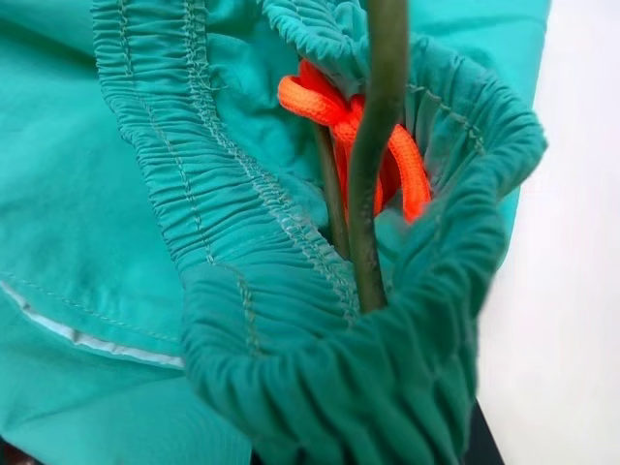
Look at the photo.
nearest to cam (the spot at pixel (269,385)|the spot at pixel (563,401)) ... The spot at pixel (269,385)
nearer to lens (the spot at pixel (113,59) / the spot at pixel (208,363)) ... The spot at pixel (208,363)
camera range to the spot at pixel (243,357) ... 7.0cm
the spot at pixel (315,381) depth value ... 5.9cm
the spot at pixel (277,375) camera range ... 6.1cm
